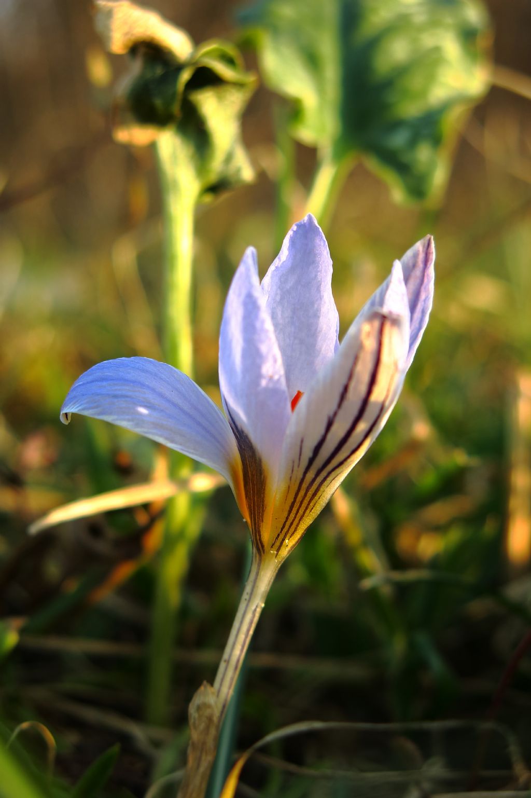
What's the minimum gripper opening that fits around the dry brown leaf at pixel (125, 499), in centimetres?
It measures about 0.3 centimetres.
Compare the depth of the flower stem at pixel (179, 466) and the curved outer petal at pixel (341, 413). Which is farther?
The flower stem sits farther back.
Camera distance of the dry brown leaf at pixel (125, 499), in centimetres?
Depth: 15.7 centimetres.
